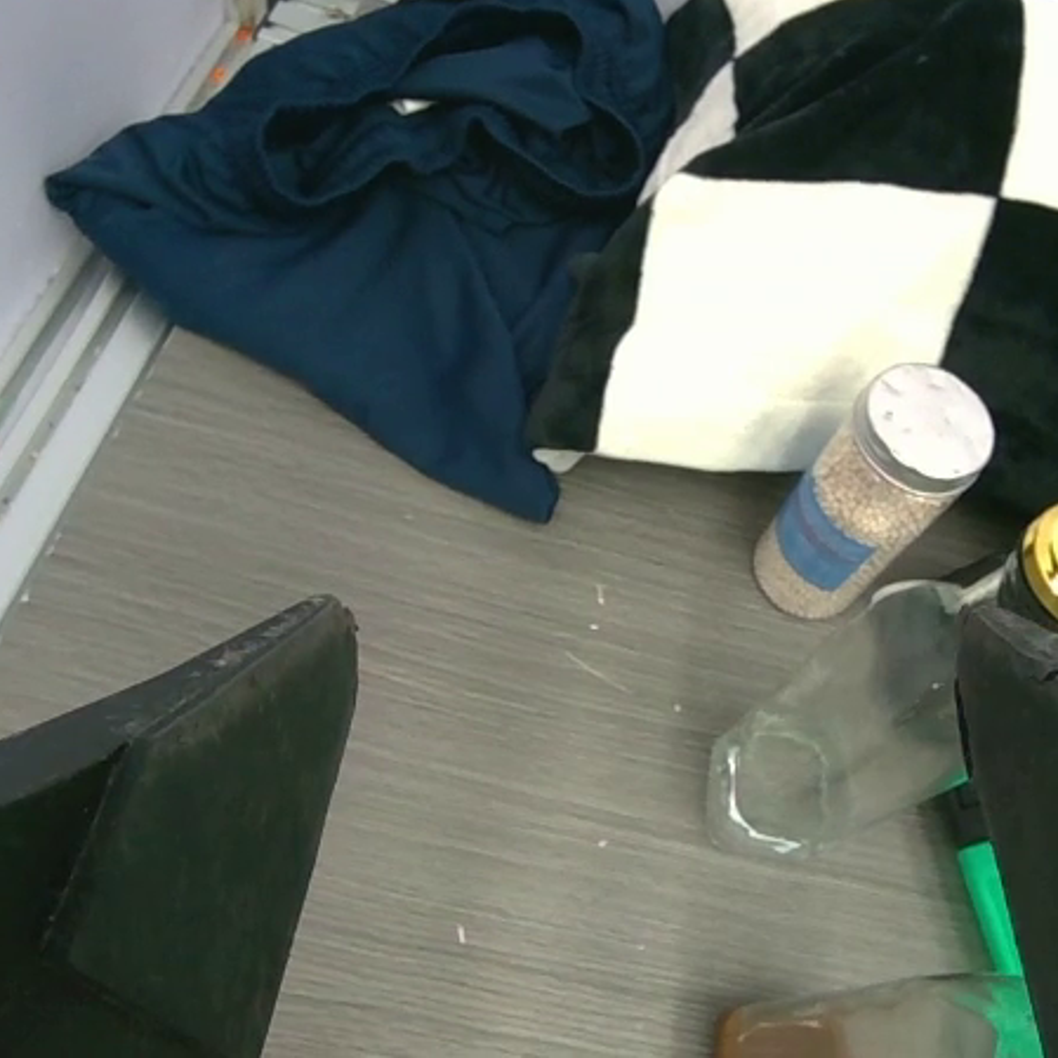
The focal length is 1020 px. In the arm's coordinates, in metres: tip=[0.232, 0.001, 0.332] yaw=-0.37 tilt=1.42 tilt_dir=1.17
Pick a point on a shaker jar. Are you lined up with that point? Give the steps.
Shaker jar: pixel (896, 467)
Where the gripper would land if lowered straight down: (464, 935)
Offset right in the image ≈ 0.141 m
Offset up in the image ≈ 0.160 m
Image right, in the arm's axes = (cos(yaw), sin(yaw)) = (cos(-0.37), sin(-0.37)) = (0.932, -0.362)
Image up, in the arm's axes = (-sin(yaw), cos(yaw)) = (0.362, 0.932)
Move = offset right * image right + offset up * image up = 0.141 * (0.932, -0.362) + 0.160 * (0.362, 0.932) = (0.189, 0.098) m
New position = tip + move = (0.232, 0.001) + (0.189, 0.098) = (0.421, 0.099) m
Length of the move = sqrt(0.189^2 + 0.098^2) = 0.213 m
Lined up (within 0.02 m)? 0.213 >= 0.02, so no
